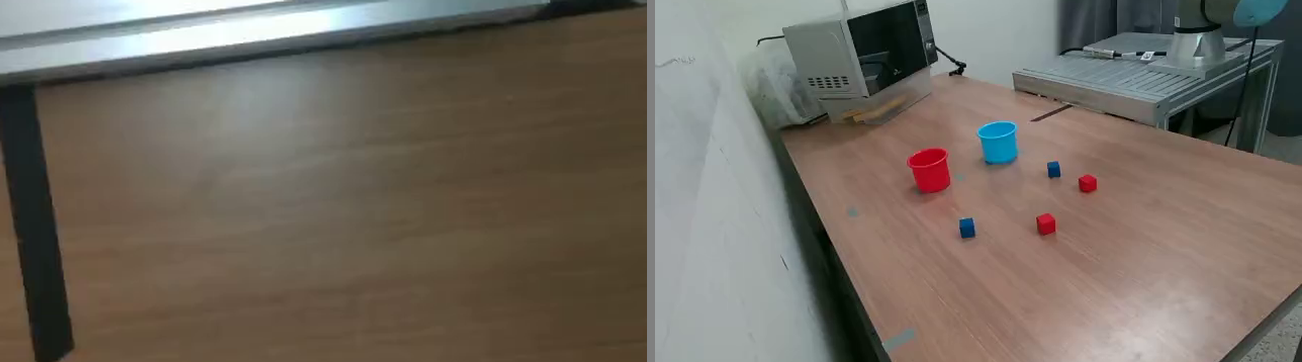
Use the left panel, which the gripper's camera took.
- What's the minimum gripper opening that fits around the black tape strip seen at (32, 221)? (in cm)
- about 2.4 cm
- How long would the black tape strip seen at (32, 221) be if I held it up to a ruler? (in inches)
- about 6.3 in
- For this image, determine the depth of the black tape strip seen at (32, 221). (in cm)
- about 50.6 cm
